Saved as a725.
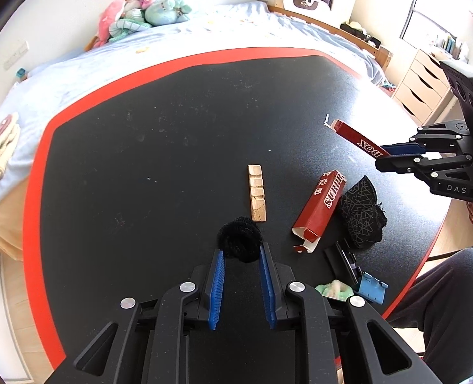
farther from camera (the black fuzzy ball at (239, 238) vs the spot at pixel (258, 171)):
spot at pixel (258, 171)
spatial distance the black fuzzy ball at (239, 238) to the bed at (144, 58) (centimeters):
66.9
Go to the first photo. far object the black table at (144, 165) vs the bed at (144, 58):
bed
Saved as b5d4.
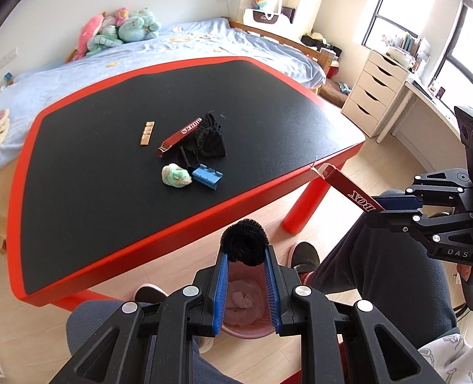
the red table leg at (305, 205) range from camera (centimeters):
61.9
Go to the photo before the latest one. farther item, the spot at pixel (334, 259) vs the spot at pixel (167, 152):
spot at pixel (167, 152)
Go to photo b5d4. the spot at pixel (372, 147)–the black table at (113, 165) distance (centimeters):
160.3
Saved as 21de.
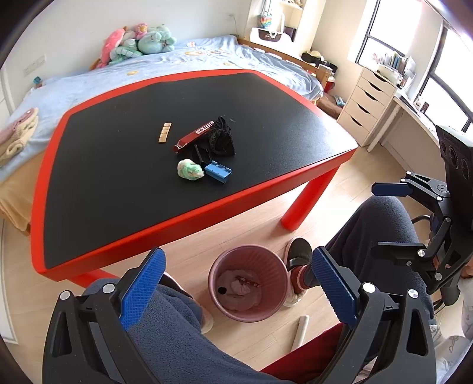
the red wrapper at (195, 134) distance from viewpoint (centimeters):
27.4
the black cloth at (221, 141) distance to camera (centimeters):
25.9
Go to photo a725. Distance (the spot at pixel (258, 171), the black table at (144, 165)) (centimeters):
11.9
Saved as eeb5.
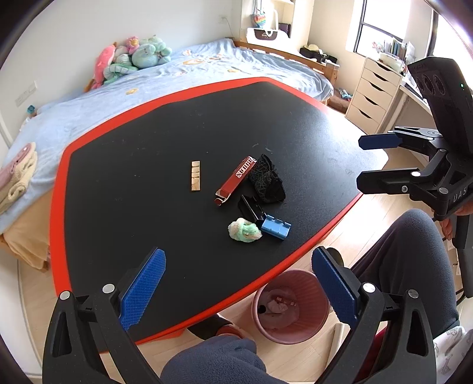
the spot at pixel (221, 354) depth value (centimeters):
15.6
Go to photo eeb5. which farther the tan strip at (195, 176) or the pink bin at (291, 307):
pink bin
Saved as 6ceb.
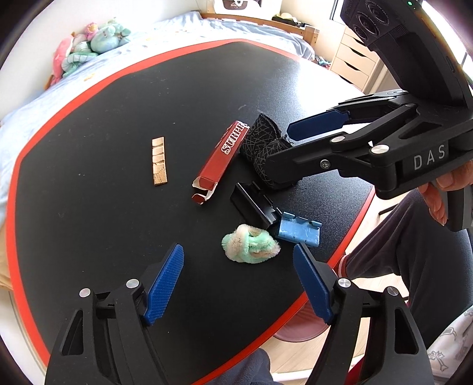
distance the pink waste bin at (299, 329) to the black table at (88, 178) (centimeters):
52.5
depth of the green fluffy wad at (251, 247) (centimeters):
11.5
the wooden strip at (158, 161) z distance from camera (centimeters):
15.6
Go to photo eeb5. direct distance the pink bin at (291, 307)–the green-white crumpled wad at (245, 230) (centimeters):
50.0
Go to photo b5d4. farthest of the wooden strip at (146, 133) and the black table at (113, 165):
wooden strip
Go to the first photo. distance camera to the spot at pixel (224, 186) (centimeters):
18.2
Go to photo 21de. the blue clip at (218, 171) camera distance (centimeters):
23.6
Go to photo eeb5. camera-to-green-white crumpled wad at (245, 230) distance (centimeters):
20.3
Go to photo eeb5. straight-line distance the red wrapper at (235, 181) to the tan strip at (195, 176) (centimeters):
6.2
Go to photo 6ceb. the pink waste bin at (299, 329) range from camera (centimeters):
36.7
